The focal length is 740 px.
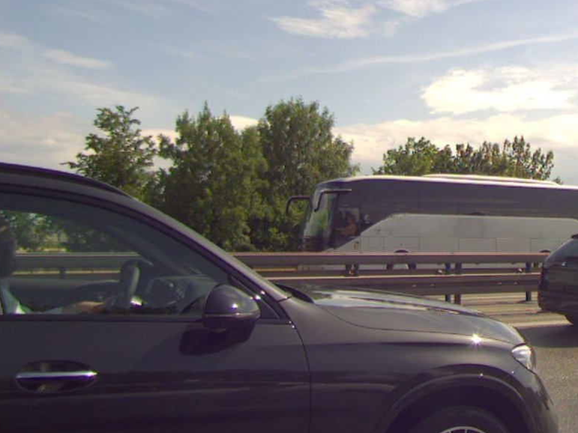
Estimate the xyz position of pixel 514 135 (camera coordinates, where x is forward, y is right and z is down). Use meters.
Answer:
(44.90, 14.18, -4.96)

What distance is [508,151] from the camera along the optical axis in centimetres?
4581

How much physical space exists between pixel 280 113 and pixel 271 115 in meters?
0.64

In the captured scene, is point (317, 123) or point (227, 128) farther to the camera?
point (317, 123)

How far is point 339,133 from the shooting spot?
44.0 meters

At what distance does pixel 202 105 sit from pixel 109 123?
1067 centimetres

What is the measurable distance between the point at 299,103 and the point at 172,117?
919 cm

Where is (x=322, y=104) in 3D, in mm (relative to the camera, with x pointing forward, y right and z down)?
(43089, 2060, -6249)

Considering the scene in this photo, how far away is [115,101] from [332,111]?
1268cm

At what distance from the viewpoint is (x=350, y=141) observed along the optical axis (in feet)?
143

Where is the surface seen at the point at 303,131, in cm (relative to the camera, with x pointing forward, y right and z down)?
(4211, 93, -460)

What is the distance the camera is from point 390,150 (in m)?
52.5

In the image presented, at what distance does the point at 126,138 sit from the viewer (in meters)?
45.3

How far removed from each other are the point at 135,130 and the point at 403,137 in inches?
800

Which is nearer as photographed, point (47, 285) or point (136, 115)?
point (47, 285)

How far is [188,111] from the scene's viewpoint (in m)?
37.6

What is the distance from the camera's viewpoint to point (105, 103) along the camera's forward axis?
45.7 metres

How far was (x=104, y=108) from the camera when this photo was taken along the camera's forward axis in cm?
4508

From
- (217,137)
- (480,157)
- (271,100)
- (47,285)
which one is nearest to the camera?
(47,285)

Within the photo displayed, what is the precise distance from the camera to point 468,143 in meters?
42.2

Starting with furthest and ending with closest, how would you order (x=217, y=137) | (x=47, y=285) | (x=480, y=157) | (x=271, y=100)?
(x=271, y=100)
(x=480, y=157)
(x=217, y=137)
(x=47, y=285)

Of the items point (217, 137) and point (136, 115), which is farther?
point (136, 115)

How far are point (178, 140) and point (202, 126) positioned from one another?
225 centimetres
